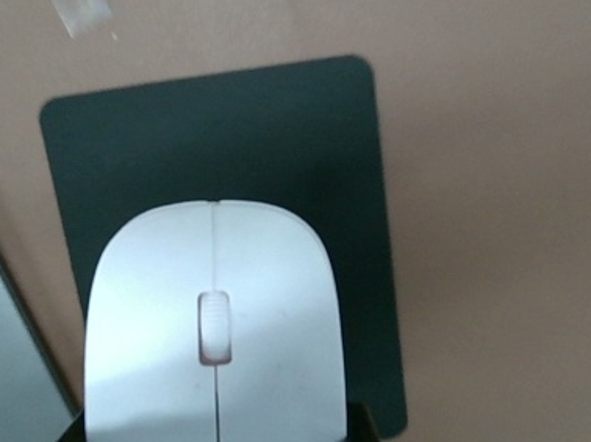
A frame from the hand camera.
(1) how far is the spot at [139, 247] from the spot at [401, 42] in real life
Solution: 193 mm
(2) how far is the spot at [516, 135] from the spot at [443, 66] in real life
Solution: 50 mm
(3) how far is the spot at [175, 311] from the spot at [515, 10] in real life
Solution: 229 mm
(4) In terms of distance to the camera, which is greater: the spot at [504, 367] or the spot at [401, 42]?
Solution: The spot at [504, 367]
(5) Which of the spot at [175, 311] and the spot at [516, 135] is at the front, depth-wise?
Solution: The spot at [175, 311]
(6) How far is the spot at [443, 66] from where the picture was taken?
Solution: 288 mm
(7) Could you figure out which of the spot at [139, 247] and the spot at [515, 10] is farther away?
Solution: The spot at [515, 10]
